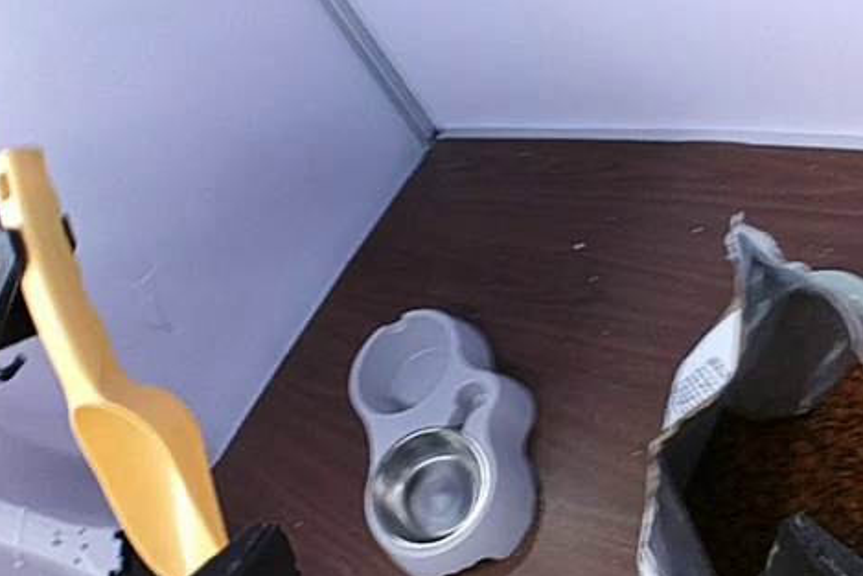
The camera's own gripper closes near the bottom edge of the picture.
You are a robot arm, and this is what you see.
Question: I need the approach-axis distance from the fingertips to the yellow scoop. In meters, please. Digits only.
Answer: 0.104

Question: The yellow scoop left of the gripper?
Answer: Yes.

